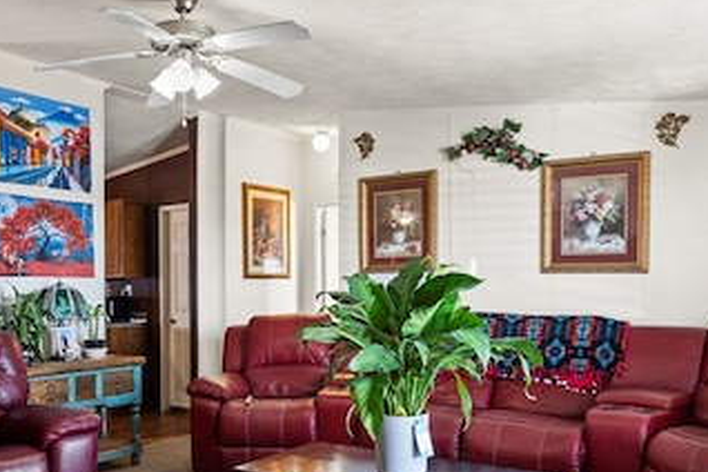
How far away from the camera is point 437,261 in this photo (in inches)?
212

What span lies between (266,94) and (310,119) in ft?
2.48

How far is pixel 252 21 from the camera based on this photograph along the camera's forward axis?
142 inches

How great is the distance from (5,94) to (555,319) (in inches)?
146

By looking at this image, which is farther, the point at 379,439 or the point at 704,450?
the point at 704,450

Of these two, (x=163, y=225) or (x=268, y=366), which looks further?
(x=163, y=225)

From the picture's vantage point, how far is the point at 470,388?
4.59 m

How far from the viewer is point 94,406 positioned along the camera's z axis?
450 cm

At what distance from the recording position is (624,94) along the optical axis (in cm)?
476

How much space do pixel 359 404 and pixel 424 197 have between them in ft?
9.29

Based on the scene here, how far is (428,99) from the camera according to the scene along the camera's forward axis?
17.0 ft

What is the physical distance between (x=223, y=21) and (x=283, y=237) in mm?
3224

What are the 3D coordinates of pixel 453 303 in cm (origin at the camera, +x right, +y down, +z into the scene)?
(37, 26, 283)

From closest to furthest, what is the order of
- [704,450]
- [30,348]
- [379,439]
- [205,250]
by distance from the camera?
[379,439] → [704,450] → [30,348] → [205,250]

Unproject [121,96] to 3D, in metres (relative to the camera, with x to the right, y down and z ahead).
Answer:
(-1.82, -1.08, 5.63)

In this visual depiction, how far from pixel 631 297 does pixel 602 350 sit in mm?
542

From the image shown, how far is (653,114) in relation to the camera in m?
4.82

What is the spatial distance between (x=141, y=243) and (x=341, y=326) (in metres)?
4.61

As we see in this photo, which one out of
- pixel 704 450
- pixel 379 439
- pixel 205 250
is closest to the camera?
pixel 379 439

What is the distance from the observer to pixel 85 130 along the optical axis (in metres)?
4.96

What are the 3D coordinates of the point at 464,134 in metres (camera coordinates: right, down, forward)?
(0.76, -0.70, 5.35)

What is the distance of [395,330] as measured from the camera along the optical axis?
2.86m
